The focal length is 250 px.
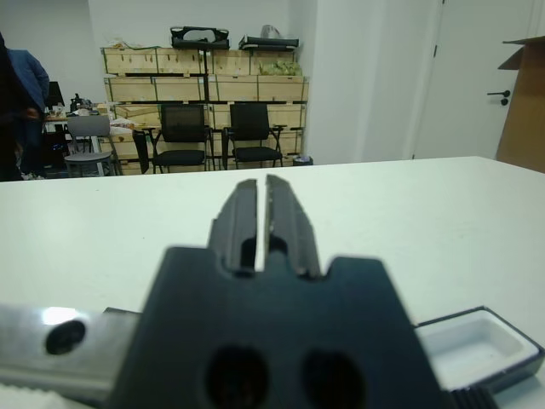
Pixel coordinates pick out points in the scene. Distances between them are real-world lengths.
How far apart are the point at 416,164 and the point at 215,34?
262.3 cm

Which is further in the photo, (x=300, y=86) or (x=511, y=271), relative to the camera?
(x=300, y=86)

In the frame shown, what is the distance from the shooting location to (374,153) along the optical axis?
8.618ft

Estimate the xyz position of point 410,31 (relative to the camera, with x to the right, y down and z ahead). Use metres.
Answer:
(1.315, -1.529, 2.170)

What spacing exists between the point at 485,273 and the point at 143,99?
3012 mm

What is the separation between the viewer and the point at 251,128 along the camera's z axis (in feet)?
8.10

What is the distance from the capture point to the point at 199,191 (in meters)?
0.49

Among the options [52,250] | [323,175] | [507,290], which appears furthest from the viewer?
[323,175]

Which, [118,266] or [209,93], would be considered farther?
[209,93]

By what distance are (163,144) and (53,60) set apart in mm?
1857

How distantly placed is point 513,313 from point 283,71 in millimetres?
2889

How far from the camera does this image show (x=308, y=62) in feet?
7.93

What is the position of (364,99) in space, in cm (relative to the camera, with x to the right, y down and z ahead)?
(101.5, -103.6, 242.9)

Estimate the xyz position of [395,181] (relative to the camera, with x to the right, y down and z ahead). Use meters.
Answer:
(0.283, -0.052, 0.524)

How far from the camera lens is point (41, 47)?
2802mm

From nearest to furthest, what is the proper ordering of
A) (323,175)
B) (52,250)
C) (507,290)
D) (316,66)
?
1. (507,290)
2. (52,250)
3. (323,175)
4. (316,66)

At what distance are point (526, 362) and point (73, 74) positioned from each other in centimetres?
406.1

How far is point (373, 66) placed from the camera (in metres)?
2.31

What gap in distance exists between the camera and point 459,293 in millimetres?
235

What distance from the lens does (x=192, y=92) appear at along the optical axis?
263.2 centimetres

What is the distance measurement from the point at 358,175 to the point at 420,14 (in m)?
2.50

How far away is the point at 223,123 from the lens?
8.802 ft

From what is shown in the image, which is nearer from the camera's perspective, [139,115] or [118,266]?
[118,266]
